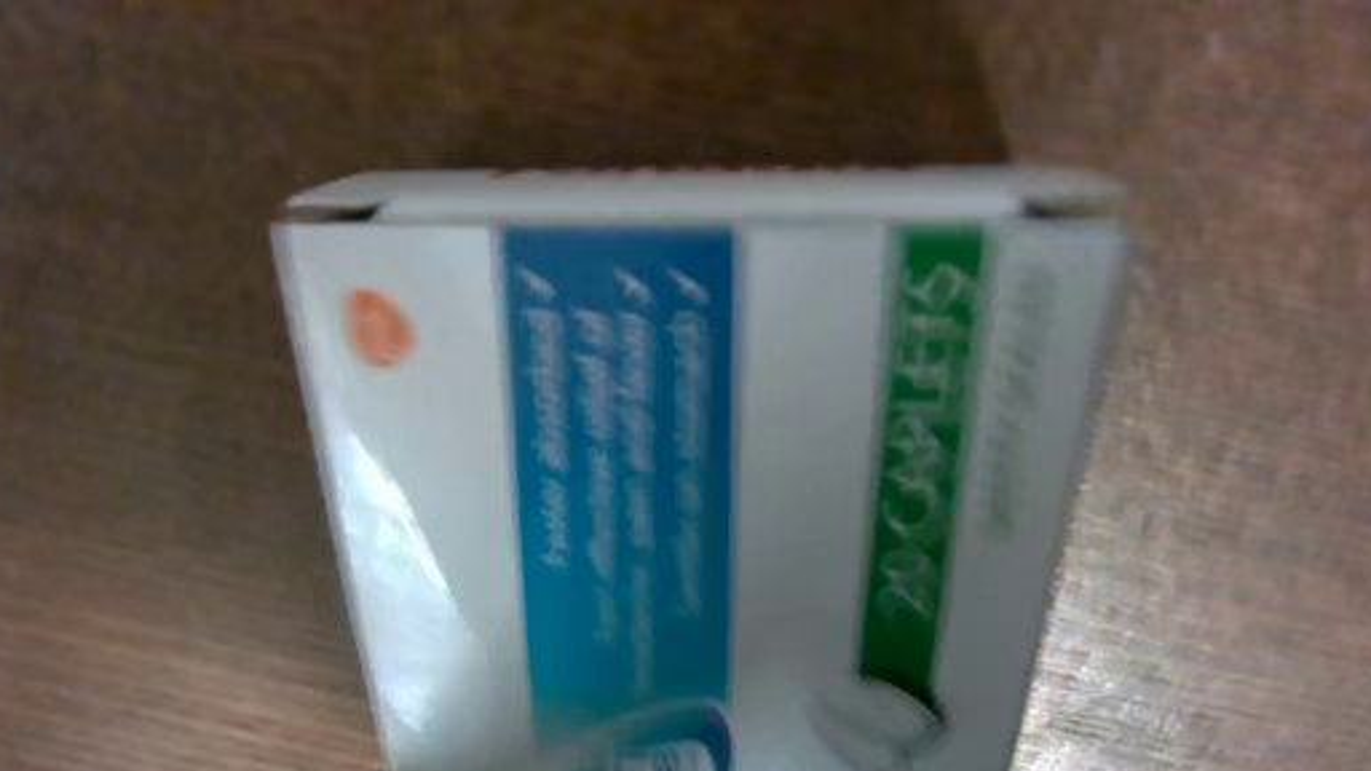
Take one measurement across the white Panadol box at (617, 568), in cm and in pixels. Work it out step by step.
Actual size: about 4.5 cm
Edges: (344, 571), (1051, 565)
Size in the image = sqrt((1051 - 344)^2 + (571 - 565)^2) = 707 px
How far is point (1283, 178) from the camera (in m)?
0.068
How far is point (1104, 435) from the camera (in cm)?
7.8
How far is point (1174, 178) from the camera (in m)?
0.069
